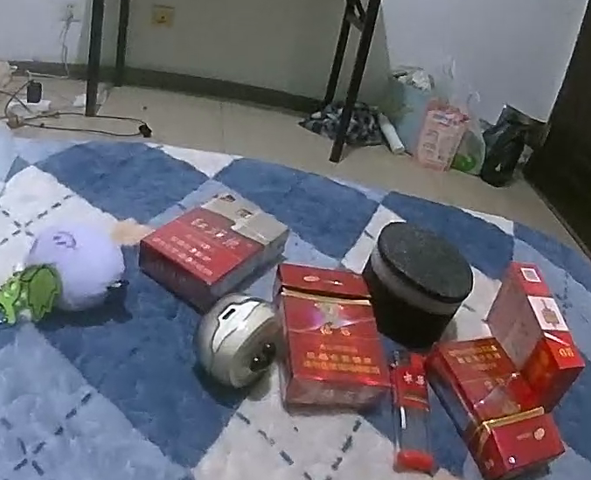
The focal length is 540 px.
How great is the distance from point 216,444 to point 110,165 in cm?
26.1

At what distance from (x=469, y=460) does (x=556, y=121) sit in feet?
8.023

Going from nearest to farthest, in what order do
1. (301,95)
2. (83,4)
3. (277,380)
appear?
(277,380)
(83,4)
(301,95)

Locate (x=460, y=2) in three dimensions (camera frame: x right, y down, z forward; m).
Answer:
(0.746, -1.012, 2.056)

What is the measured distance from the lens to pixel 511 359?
1.080ft

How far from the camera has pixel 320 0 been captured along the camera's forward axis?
2.035 m

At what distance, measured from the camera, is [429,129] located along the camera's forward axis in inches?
84.23

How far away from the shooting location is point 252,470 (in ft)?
0.796

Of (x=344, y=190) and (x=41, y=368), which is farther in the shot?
(x=344, y=190)

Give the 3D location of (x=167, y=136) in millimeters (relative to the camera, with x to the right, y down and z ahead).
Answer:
(-404, -348, 1728)

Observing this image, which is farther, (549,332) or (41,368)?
(549,332)

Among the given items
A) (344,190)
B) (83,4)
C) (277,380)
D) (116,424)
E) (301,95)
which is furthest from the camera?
(301,95)

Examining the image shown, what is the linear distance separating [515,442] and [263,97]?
209.0cm

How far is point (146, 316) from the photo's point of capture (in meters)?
0.304

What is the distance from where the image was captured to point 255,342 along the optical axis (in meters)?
0.268

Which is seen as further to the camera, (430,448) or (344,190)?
(344,190)

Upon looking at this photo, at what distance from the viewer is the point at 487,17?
2.098m

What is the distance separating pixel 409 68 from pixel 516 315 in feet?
6.790

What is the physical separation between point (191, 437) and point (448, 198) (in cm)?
186.6

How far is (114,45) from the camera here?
198.8 centimetres

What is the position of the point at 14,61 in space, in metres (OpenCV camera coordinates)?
(-1.084, -0.793, 1.930)

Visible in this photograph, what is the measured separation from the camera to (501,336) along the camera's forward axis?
13.77 inches

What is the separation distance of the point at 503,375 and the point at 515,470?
0.066 metres
